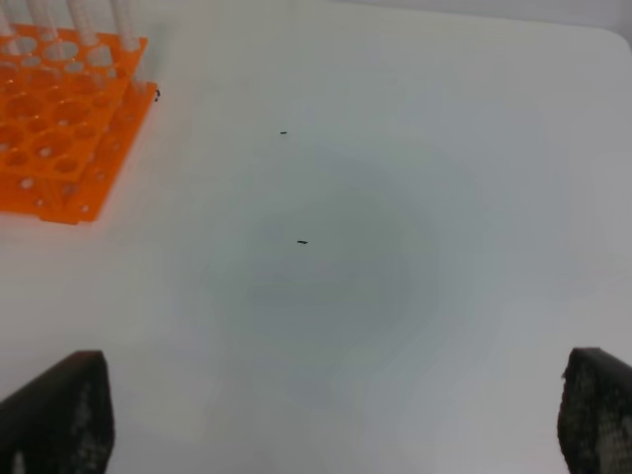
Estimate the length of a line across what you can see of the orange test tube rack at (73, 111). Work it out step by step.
Real span ≈ 15.0 cm
Edges: (78, 38), (78, 222)
Apparent span = 222 − 38 = 184 px
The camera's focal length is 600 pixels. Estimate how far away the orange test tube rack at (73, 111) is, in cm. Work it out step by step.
Depth = focal length × real span ÷ apparent span = 600 × 15.0 ÷ 184 = 48.9 cm
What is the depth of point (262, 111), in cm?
55.2
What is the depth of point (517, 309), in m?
0.427
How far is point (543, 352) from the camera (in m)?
0.407
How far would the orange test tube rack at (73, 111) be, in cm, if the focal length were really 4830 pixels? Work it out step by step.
Depth = focal length × real span ÷ apparent span = 4830 × 15.0 ÷ 184 = 393.8 cm
